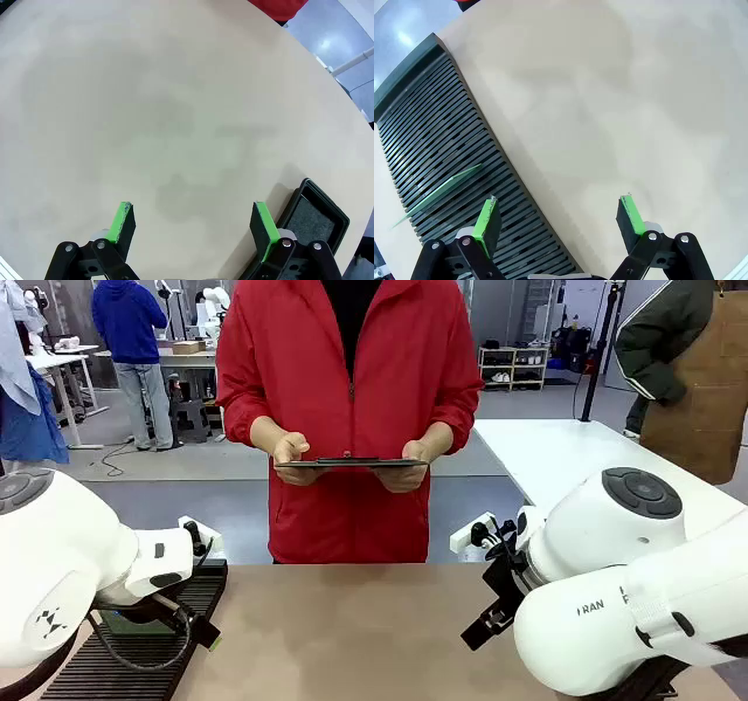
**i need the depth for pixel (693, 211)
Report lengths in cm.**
Maybe 22.2 cm.

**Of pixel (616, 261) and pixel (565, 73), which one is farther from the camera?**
The farther one is pixel (565, 73).

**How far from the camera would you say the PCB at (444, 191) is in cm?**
I'd say 23.4 cm.

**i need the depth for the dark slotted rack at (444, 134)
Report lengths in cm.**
24.5 cm, roughly.

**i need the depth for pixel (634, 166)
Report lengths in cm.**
About 23.8 cm from the camera.

